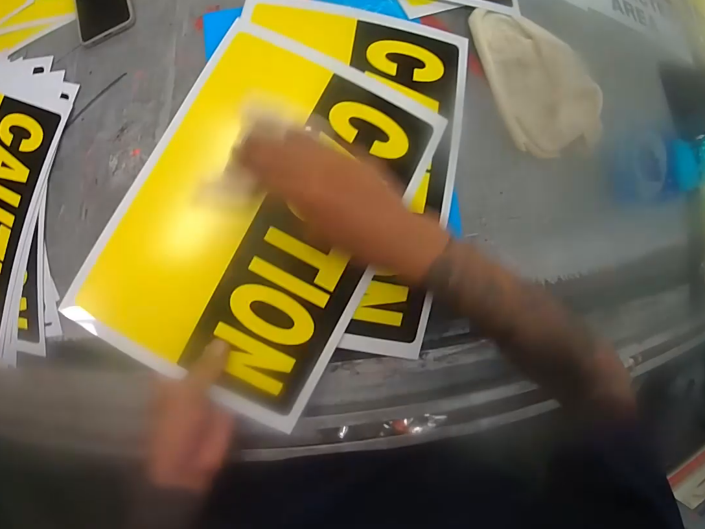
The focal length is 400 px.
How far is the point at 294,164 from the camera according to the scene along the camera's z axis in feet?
1.05

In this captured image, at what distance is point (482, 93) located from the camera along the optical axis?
40.8cm

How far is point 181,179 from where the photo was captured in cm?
34.2

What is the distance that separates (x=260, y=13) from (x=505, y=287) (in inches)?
14.32

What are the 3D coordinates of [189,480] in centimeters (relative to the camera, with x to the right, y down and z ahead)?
(-13.1, 19.0, 28.5)

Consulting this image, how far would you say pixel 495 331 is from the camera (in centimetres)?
33.1

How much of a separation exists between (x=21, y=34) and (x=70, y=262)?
331mm

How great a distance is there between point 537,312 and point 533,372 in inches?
2.45

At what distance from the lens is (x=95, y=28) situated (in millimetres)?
337

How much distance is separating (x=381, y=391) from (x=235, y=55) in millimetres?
381

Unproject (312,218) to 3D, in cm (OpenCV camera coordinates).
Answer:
(-3.4, -3.9, 33.7)

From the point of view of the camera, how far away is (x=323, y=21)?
1.184 ft

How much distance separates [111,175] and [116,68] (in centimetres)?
13.0

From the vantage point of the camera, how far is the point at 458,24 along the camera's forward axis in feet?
1.31

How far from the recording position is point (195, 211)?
0.34 m

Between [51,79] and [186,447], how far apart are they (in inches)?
17.40

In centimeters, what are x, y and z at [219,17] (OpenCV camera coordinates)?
(-14.0, -27.5, 36.2)

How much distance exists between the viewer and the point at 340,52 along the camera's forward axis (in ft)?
1.20
